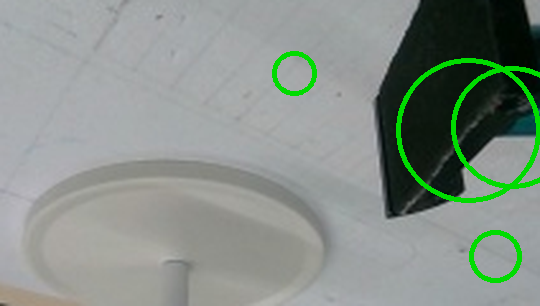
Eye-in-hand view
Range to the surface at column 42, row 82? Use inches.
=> 10.2 inches
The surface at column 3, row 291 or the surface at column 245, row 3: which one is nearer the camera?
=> the surface at column 245, row 3
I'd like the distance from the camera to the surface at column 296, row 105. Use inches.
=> 11.0 inches
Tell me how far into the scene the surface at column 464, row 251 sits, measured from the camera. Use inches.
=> 16.1 inches
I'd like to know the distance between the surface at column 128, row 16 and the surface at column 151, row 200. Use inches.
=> 4.7 inches
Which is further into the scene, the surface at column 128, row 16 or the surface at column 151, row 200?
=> the surface at column 151, row 200
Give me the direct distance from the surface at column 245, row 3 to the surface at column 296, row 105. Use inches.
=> 2.6 inches
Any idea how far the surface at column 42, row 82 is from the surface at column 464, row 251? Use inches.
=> 12.2 inches
